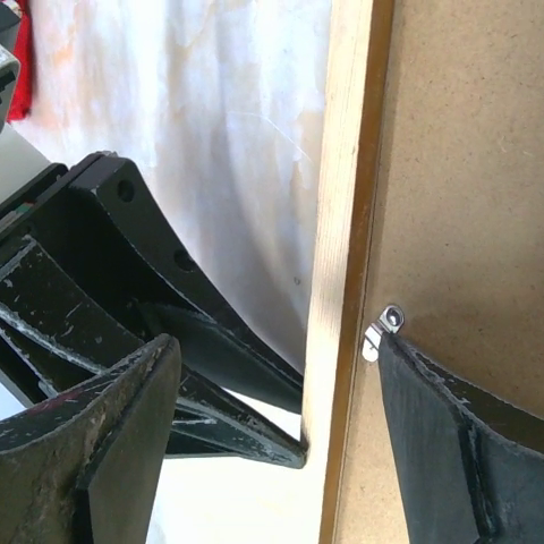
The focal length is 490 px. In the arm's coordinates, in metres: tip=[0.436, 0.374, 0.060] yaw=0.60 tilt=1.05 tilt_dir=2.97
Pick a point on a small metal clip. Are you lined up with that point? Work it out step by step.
Small metal clip: pixel (390, 320)
Going straight down, the gripper lands at: (321, 331)
Gap right in the picture ~ 0.021 m
Gap up in the picture ~ 0.008 m
Picture right, in the arm's axes = (cos(yaw), sin(yaw)) = (cos(0.60), sin(0.60)) = (0.825, 0.565)
Picture up, in the arm's axes = (-sin(yaw), cos(yaw)) = (-0.565, 0.825)
Move = gap right * picture right + gap up * picture up = 0.021 * (0.825, 0.565) + 0.008 * (-0.565, 0.825) = (0.013, 0.018) m
Target = tip + move = (0.436, 0.374) + (0.013, 0.018) = (0.449, 0.392) m
Length of the move = sqrt(0.013**2 + 0.018**2) = 0.022 m
Lined up (within 0.02 m)? 0.022 >= 0.02, so no
